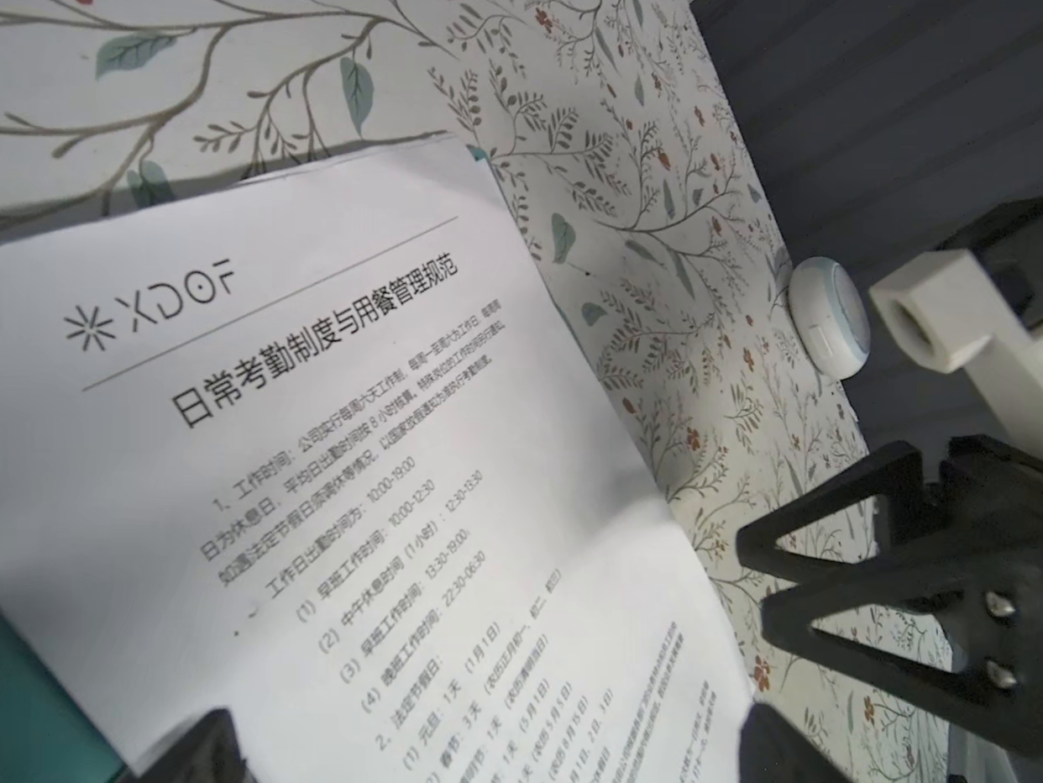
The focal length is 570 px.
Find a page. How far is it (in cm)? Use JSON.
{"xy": [248, 427], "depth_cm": 15.0}
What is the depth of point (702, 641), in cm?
27.9
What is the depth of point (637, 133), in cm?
39.1
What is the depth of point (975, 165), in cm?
52.2
